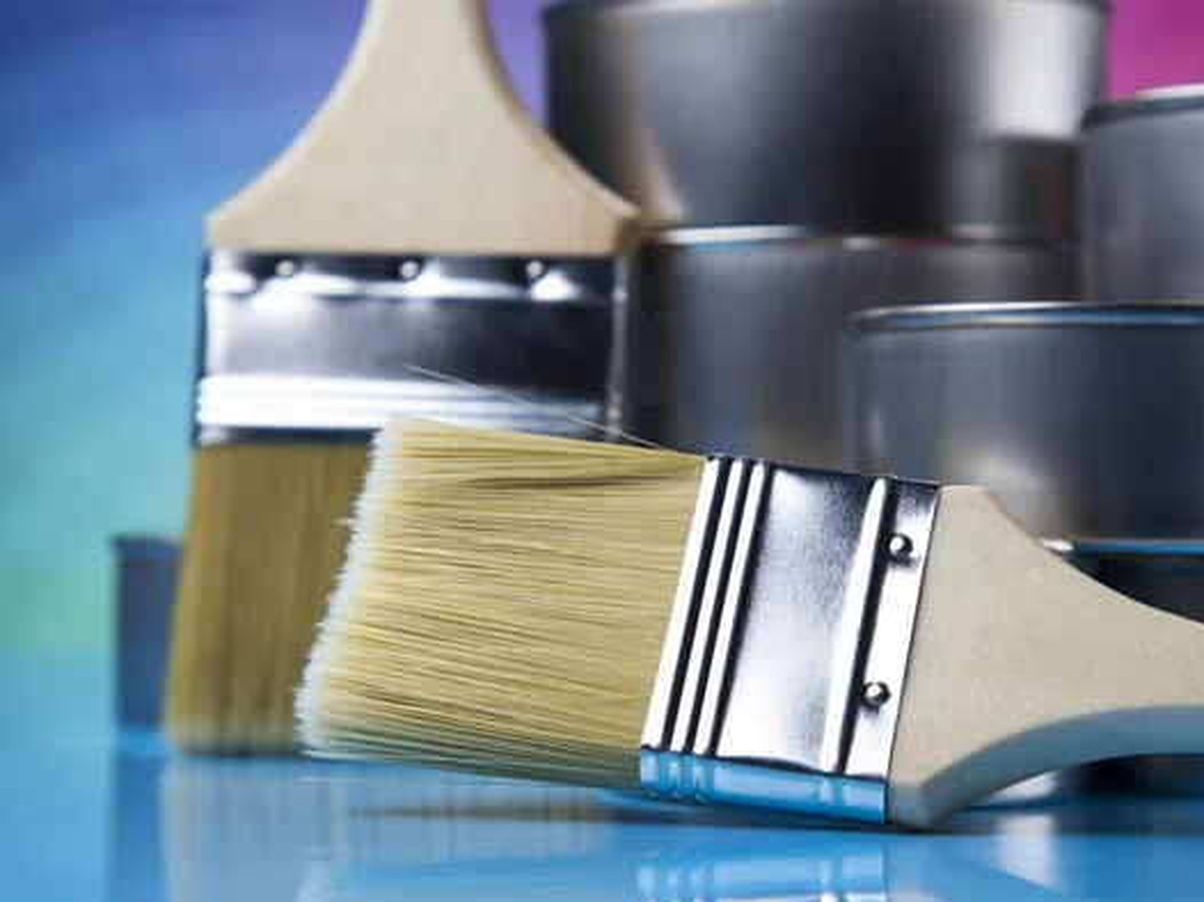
Please tell me how long the shiny silver ferrule located at column 406, row 346 is. Use millimeters. Roughly is fine.

It measures roughly 77 mm.

Who is nearer to the camera, the shiny silver ferrule located at column 406, row 346 or the pale bristle located at column 500, row 603?

The nearer one is the pale bristle.

